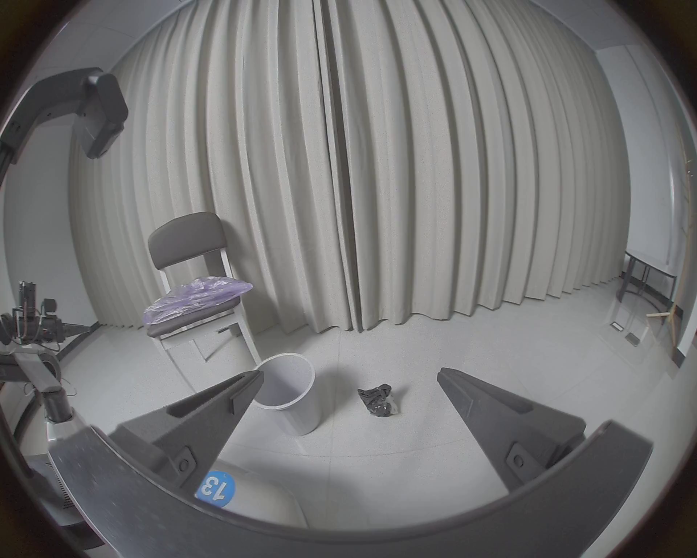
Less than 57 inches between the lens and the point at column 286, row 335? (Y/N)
Y
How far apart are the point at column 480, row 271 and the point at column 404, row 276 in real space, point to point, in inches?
18.5 inches
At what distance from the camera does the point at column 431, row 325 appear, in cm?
104.8 centimeters
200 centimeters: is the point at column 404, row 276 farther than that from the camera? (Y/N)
N
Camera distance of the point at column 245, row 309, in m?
1.045 meters
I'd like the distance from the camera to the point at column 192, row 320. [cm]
52.8 centimeters
